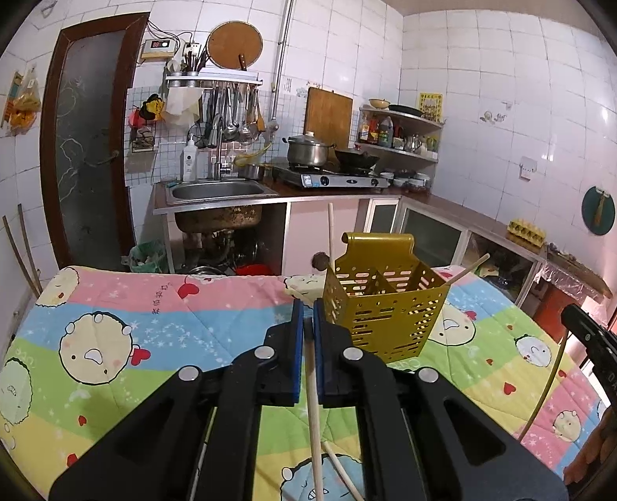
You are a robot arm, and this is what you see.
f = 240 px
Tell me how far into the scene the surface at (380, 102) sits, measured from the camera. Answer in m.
Roughly 1.650 m
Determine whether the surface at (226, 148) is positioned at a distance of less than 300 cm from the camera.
Yes
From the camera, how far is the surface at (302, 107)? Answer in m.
Roughly 1.505 m
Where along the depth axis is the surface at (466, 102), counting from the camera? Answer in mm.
Roughly 1412 mm
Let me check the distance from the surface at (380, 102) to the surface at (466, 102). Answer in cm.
Roughly 76.2 cm
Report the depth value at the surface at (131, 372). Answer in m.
Roughly 0.217 m
